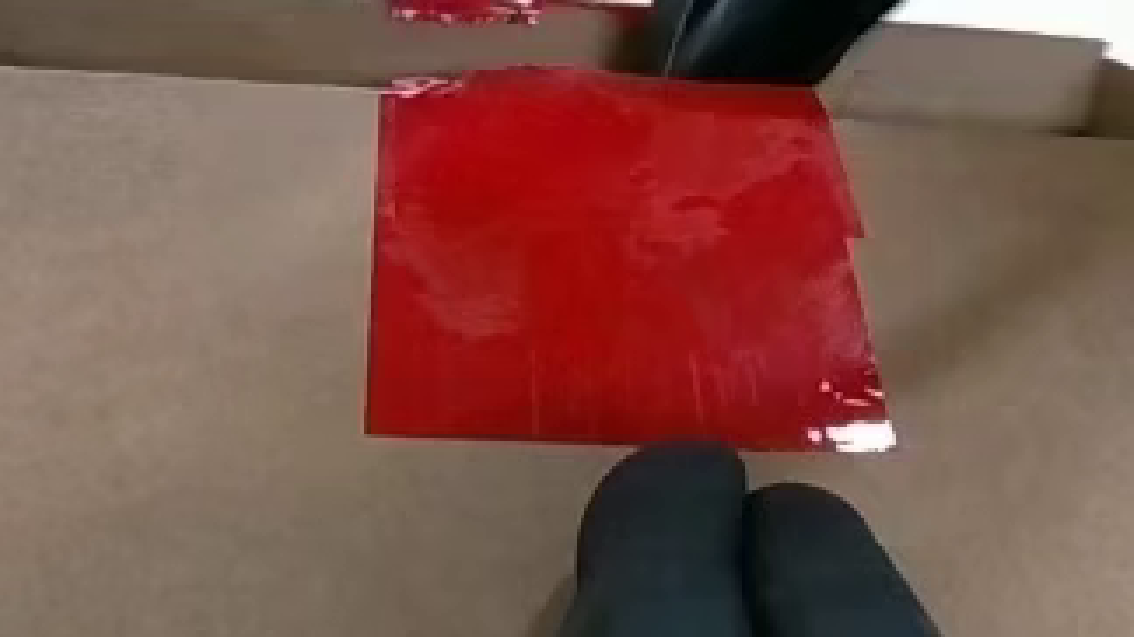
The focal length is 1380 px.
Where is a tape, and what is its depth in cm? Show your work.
Pixel: (621, 260)
Endpoints: (374, 248), (856, 266)
Span in the image = √((856 − 374)² + (266 − 248)²) = 482 px
Actual span ≈ 4.7 cm
Depth = focal length × actual span ÷ span in the image = 1380 × 4.7 ÷ 482 = 13.5 cm
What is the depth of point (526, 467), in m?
0.11
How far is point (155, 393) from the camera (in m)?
0.11
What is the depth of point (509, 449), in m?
0.12
